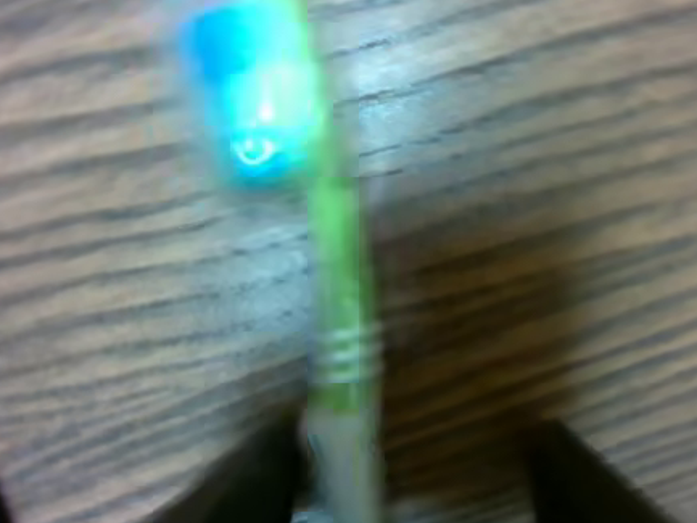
Question: Estimate the distance between the camera and the spot at pixel column 332, row 308. Round it. Tell me briefly.
Answer: Around 10 centimeters.

Question: So how far away from us is point column 618, row 102 in this picture? Round it. Tell me briefly.
Answer: Estimated at 9 centimeters.

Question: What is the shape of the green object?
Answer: Long and thin

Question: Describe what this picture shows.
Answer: A blurry close-up shows a thin green stick-like object with a bright blue part near its top, above a wood-grain surface, with dark gripper parts at the bottom edge.

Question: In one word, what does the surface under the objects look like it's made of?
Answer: Wood

